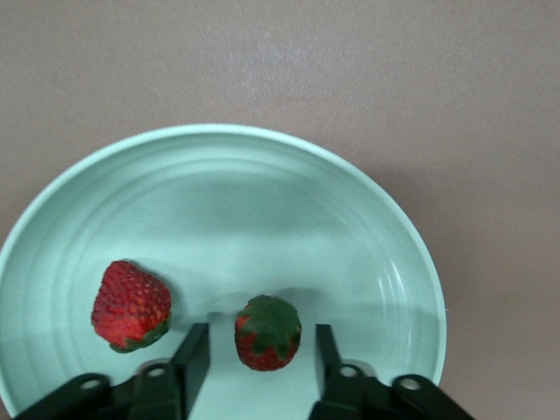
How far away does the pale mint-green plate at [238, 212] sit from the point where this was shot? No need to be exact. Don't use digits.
Six inches.

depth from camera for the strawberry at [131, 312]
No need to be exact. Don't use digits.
Five inches.

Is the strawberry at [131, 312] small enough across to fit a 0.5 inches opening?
No.

